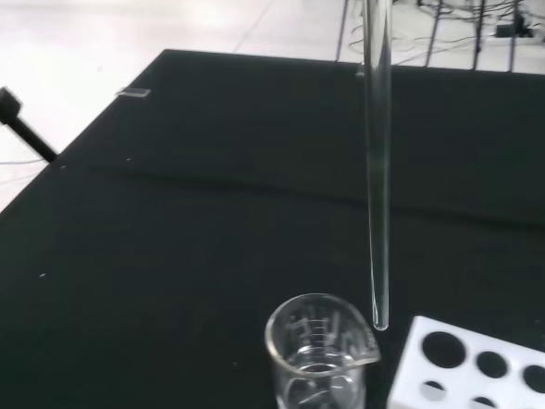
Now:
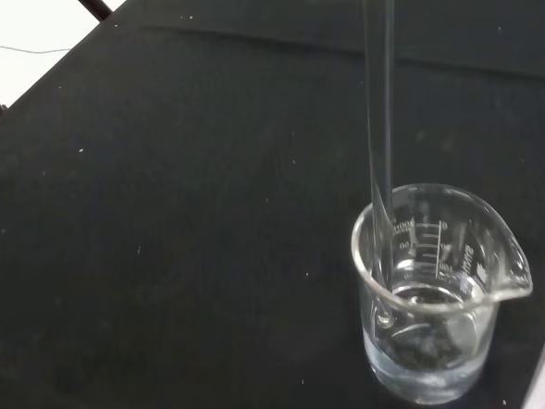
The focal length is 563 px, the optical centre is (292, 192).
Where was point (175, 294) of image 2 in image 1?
[132, 389]
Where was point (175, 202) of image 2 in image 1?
[125, 315]
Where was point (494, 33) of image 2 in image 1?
[360, 171]
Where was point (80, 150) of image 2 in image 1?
[40, 275]
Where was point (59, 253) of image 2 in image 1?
[31, 364]
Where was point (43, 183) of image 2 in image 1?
[10, 307]
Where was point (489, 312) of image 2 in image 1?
[357, 373]
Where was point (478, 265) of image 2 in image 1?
[351, 346]
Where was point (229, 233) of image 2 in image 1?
[171, 337]
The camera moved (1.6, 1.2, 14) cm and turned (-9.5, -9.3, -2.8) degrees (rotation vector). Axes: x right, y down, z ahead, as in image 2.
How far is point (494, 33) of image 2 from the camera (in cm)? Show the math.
In image 1: (360, 171)
Lens distortion: small
Corrected for the turn = (360, 171) rotated by (9.5, 9.3, 2.8) degrees = (461, 79)
Parallax in y = 79 - 33 = 46 px
Pixels from centre = 79 - 192 = -113 px
Depth = (focal length * move down - pixels from centre * move ahead) / parallax = (563 * 1.2 - (-113) * 14) / 46 = (675.6 - (-1582)) / 46 = 2257.6 / 46 = 49.1 cm
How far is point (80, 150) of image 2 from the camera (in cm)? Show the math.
In image 1: (40, 275)
Lens distortion: small
Corrected for the turn = (40, 275) rotated by (9.5, 9.3, 2.8) degrees = (144, 169)
Parallax in x = 144 - 80 = 64 px
Pixels from centre = 144 - 292 = -148 px
Depth = (focal length * move right - pixels from centre * move ahead) / parallax = (563 * 1.6 - (-148) * 14) / 64 = (900.8 - (-2072)) / 64 = 2972.8 / 64 = 46.5 cm
